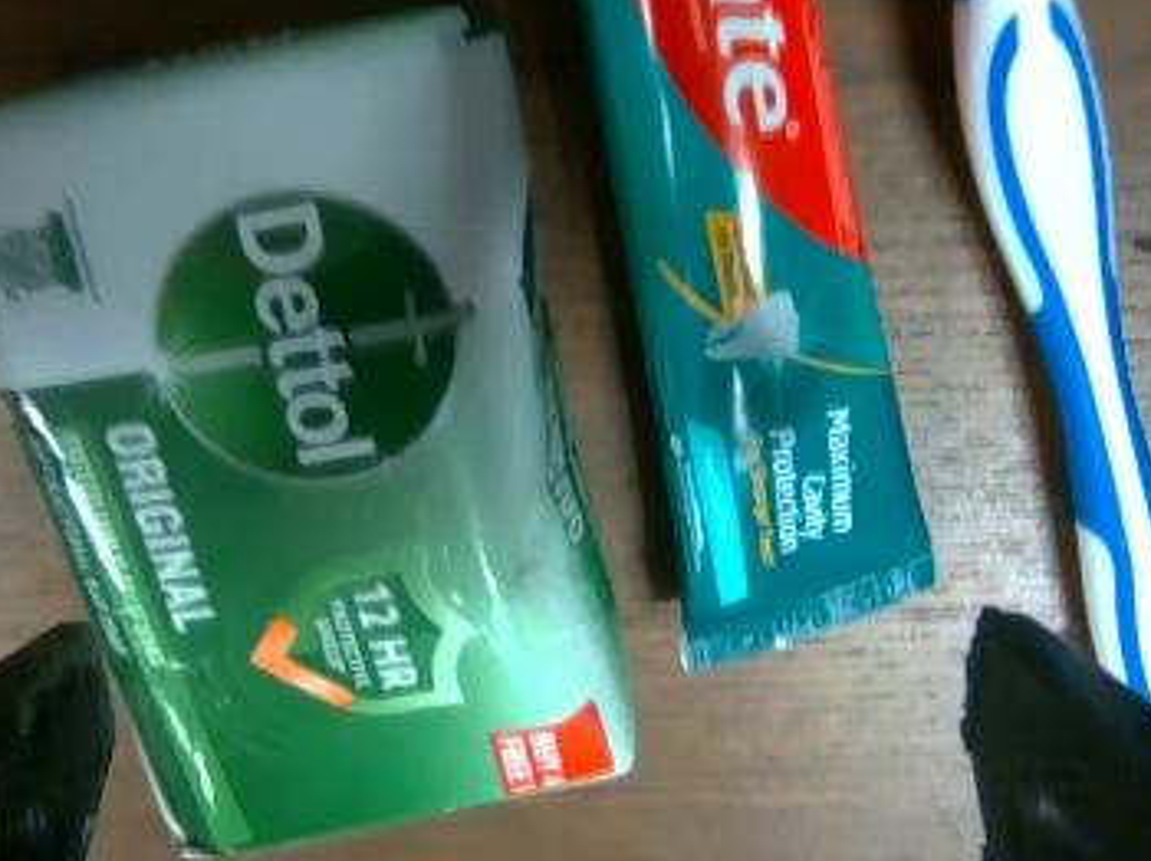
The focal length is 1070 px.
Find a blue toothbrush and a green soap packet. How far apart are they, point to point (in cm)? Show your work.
Blue toothbrush: pixel (1024, 70), depth ~ 10.1 cm
Green soap packet: pixel (228, 225), depth ~ 9.3 cm
Gap across the image ~ 7.5 cm
Depth gap = 10.1 - 9.3 = 0.8 cm
Distance = sqrt(gap across the image**2 + depth gap**2) = sqrt(7.5**2 + 0.8**2) = 7.5 cm
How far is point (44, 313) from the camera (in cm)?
9.6
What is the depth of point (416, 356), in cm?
9.7
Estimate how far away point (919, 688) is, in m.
0.145
